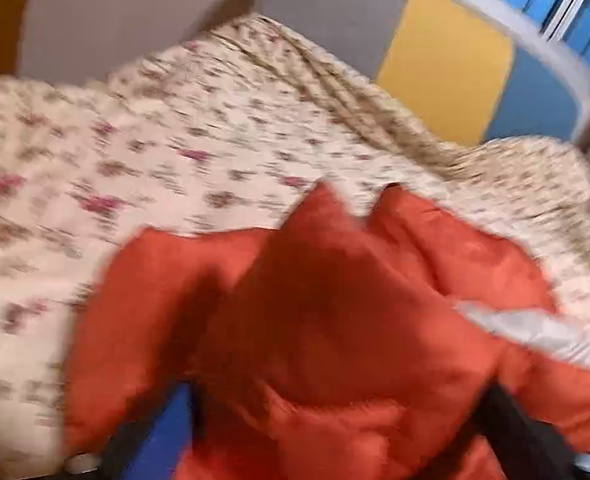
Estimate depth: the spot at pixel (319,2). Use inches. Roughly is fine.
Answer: 35
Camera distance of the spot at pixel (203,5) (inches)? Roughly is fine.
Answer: 45
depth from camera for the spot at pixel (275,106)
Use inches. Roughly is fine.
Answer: 28
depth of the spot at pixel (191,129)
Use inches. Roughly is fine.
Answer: 16
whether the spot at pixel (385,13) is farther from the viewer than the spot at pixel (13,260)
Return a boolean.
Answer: True
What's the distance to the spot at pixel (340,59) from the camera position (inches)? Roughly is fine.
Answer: 37
